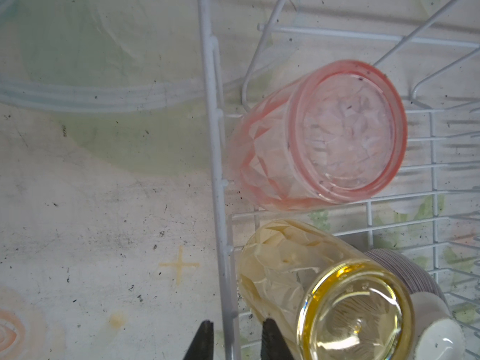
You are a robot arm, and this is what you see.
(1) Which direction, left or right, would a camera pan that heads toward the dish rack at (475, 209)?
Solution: right
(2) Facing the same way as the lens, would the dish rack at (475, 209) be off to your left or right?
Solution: right
